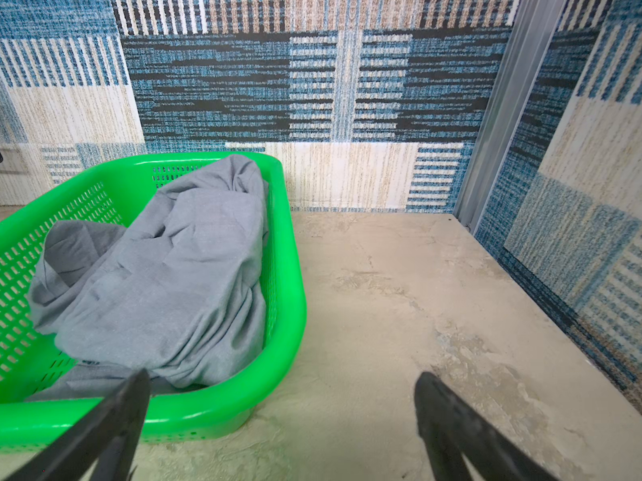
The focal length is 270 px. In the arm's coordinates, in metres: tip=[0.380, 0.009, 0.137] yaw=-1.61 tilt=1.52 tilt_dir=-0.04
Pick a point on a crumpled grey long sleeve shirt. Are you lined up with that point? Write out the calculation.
Crumpled grey long sleeve shirt: pixel (172, 283)
Going straight down, the gripper lands: below the picture
Error right in the picture: about -0.101 m
Error up in the picture: about 0.145 m
Picture right, in the arm's axes = (cos(yaw), sin(yaw)) = (cos(-1.61), sin(-1.61)) = (-0.039, -0.999)
Picture up, in the arm's axes = (-sin(yaw), cos(yaw)) = (0.999, -0.039)
Move = error right * picture right + error up * picture up = -0.101 * (-0.039, -0.999) + 0.145 * (0.999, -0.039) = (0.149, 0.095) m
Goal = tip + move = (0.380, 0.009) + (0.149, 0.095) = (0.529, 0.104) m
Distance to move = sqrt(0.149^2 + 0.095^2) = 0.177 m
Lined up (within 0.02 m)? 0.177 >= 0.02, so no
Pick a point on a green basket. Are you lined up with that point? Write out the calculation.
Green basket: pixel (193, 413)
Going straight down, the gripper lands: below the picture
Error right in the picture: about -0.039 m
Error up in the picture: about 0.012 m
Picture right, in the arm's axes = (cos(yaw), sin(yaw)) = (cos(-1.61), sin(-1.61)) = (-0.039, -0.999)
Picture up, in the arm's axes = (-sin(yaw), cos(yaw)) = (0.999, -0.039)
Move = error right * picture right + error up * picture up = -0.039 * (-0.039, -0.999) + 0.012 * (0.999, -0.039) = (0.014, 0.038) m
Goal = tip + move = (0.380, 0.009) + (0.014, 0.038) = (0.394, 0.047) m
Distance to move = sqrt(0.014^2 + 0.038^2) = 0.040 m
Lined up (within 0.02 m)? 0.040 >= 0.02, so no
